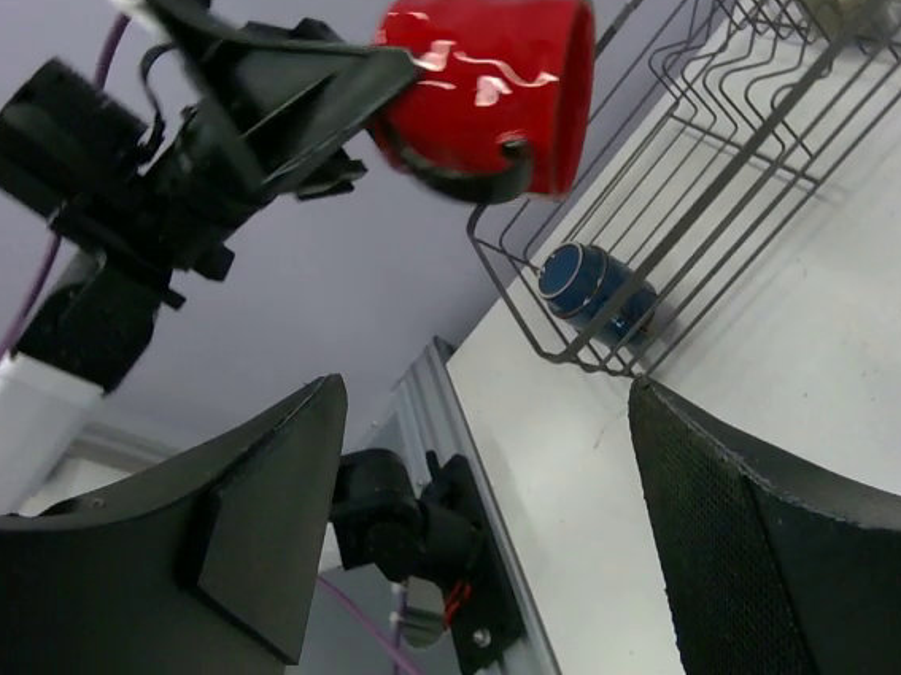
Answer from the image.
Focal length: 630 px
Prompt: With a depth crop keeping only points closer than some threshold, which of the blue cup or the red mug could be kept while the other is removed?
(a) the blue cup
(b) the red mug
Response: (b)

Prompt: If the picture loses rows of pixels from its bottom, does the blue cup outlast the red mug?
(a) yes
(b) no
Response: (b)

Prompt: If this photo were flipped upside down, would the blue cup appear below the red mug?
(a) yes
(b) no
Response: (b)

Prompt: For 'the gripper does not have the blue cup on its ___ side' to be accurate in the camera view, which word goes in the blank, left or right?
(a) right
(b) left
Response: (b)

